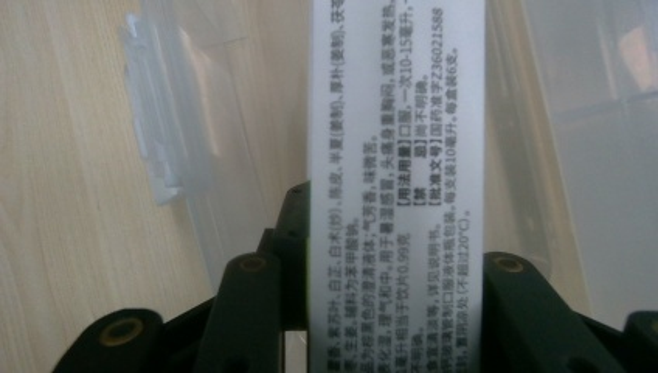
<question>Farther one, pixel (165, 86) or pixel (404, 177)? Reply in plain English.</question>
<answer>I'd go with pixel (165, 86).</answer>
<question>i need the depth for the carton seen at (396, 156)
(Unit: centimeters) Reply in plain English.</question>
<answer>Close to 6.1 cm.</answer>
<question>How much distance separates the camera from pixel (73, 170) in centimeters? Reply in plain English.</question>
<answer>The depth is 21.2 cm.</answer>
<question>Range to pixel (517, 289) in centimeters? Reply in plain English.</question>
<answer>Approximately 6.7 cm.</answer>
<question>How far into the scene is pixel (367, 263), counting from the camera in centimeters? Reply in plain English.</question>
<answer>Pixel (367, 263) sits about 6.3 cm away.</answer>
<question>distance from camera to pixel (402, 288) in centimeters? Reply in plain English.</question>
<answer>Close to 6.3 cm.</answer>
<question>How far does pixel (506, 285) lie from the point of view of this shot in centimeters? Reply in plain English.</question>
<answer>Its depth is about 6.9 cm.</answer>
<question>How far would I have to move to get from pixel (73, 170) to the carton seen at (396, 156) in a straight line in centimeters? Reply in plain English.</question>
<answer>Close to 23.0 cm.</answer>
